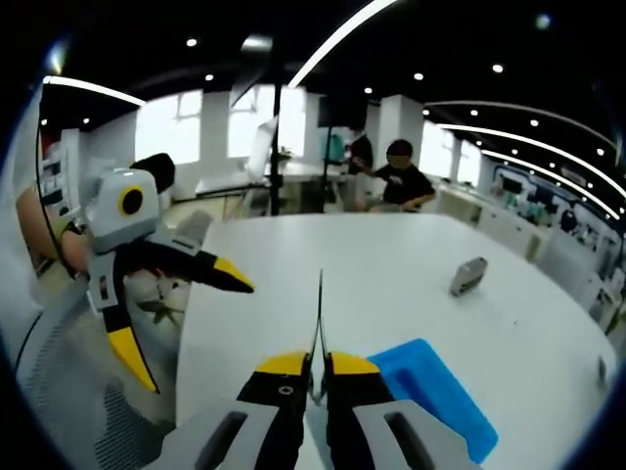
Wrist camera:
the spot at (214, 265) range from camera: 18.9 centimeters.
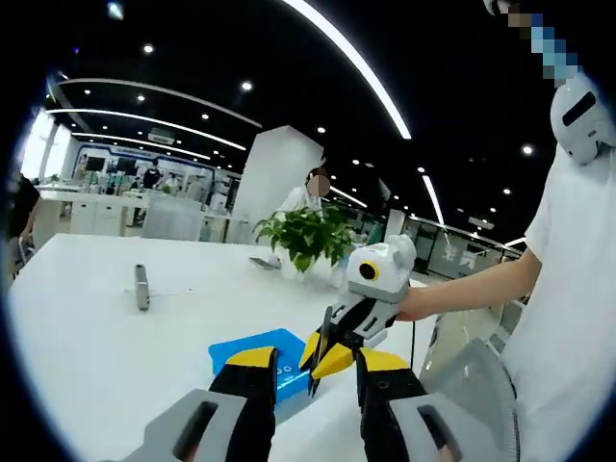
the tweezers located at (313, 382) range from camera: 19.5 centimeters.
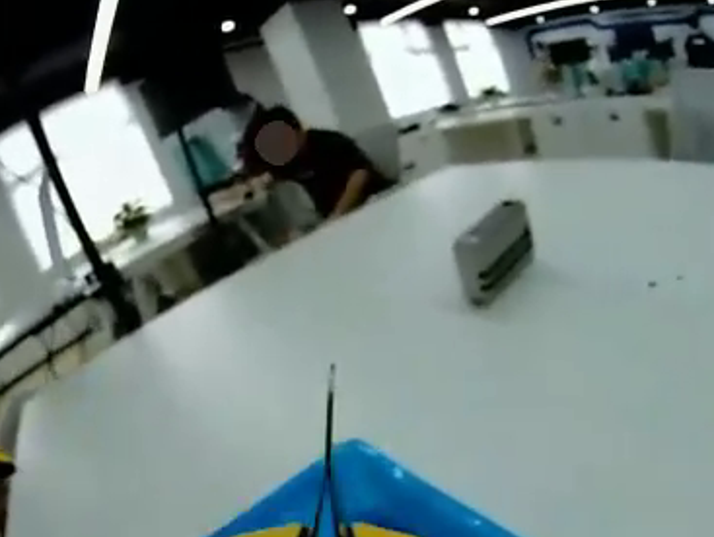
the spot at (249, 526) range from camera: 15.6 centimeters.
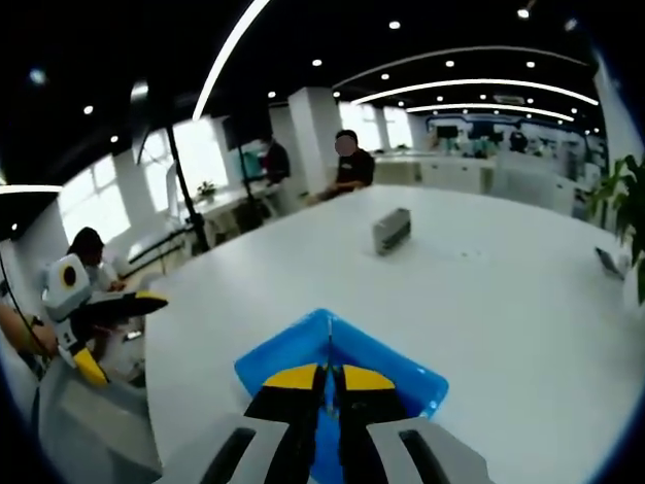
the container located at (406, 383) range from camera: 15.8 centimeters.
